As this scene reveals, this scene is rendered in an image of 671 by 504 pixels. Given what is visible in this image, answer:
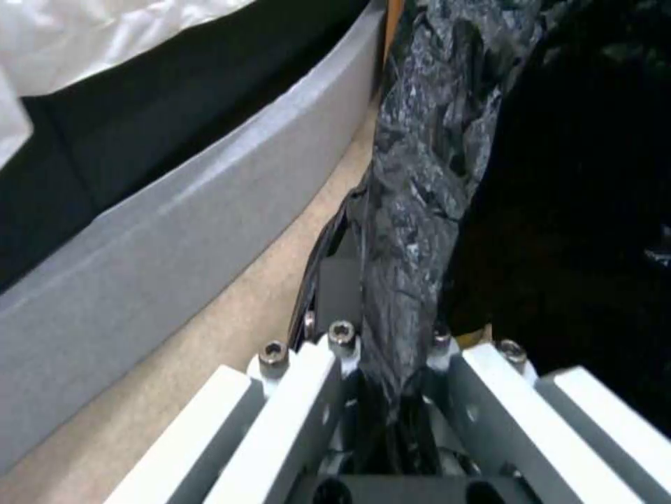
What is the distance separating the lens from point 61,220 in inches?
15.23

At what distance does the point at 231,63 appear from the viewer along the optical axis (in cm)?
51.0

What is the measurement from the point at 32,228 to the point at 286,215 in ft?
1.263

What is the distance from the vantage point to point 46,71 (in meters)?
0.299

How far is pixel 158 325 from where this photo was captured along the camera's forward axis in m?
0.518

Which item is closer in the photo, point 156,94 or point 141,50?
point 141,50

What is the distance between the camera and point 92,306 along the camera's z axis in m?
0.427

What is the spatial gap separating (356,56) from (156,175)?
1.556 feet

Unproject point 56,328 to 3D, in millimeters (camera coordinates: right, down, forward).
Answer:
(-335, 71, 402)

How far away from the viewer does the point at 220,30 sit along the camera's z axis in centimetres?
47.5

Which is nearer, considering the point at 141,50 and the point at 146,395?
the point at 141,50

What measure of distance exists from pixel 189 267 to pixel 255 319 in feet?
0.406

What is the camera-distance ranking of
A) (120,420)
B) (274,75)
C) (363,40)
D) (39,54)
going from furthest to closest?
(363,40), (274,75), (120,420), (39,54)

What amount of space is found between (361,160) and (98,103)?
554mm

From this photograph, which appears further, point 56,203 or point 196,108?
point 196,108

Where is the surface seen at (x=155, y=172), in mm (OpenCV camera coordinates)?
(-250, -81, 470)

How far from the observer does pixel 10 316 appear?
36.1 centimetres

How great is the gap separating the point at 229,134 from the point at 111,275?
227 millimetres

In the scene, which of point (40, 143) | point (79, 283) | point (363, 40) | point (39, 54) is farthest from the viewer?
point (363, 40)

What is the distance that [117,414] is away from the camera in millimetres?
477

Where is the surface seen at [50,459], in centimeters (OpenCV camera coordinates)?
(-37.3, 20.6, 43.9)

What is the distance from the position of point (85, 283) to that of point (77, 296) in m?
0.015

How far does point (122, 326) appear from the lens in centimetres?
47.1
